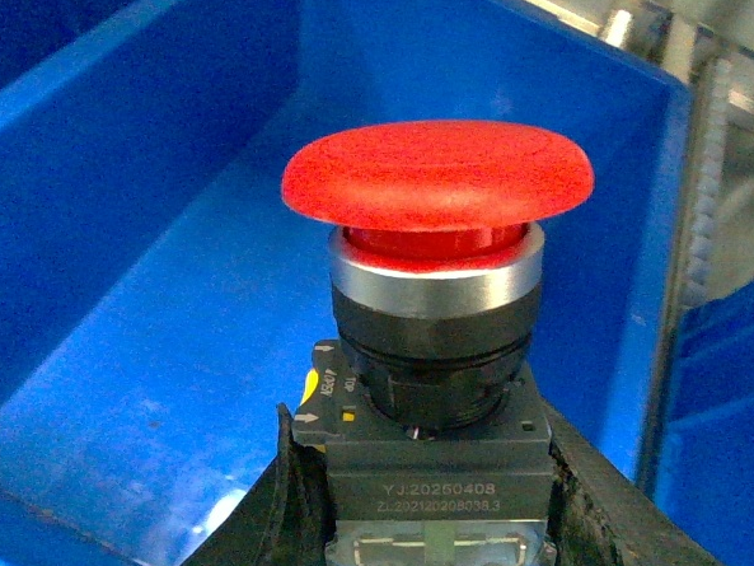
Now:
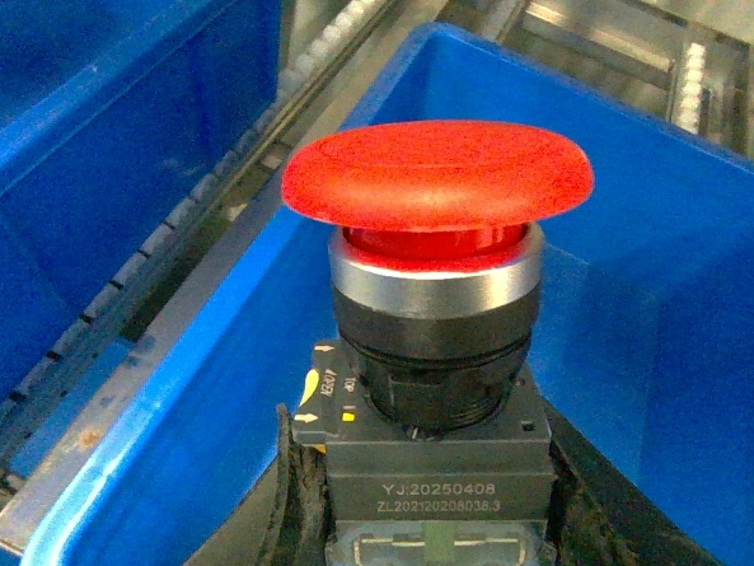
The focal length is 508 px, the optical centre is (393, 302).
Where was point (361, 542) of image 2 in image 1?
moved
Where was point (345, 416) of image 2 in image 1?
moved
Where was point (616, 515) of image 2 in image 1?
on the gripper
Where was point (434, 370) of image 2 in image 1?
moved
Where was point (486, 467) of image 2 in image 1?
moved
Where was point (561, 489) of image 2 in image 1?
on the gripper
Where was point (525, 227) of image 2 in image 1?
on the gripper
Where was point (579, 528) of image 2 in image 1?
on the gripper
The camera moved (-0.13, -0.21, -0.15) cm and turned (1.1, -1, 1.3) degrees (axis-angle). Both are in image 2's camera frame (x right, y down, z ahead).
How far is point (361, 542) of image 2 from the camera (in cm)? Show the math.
Match in image 1: it moved, so can't triangulate
Depth ~ 7.7 cm
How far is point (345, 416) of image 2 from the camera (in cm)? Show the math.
Match in image 1: it moved, so can't triangulate
Depth ~ 7.7 cm
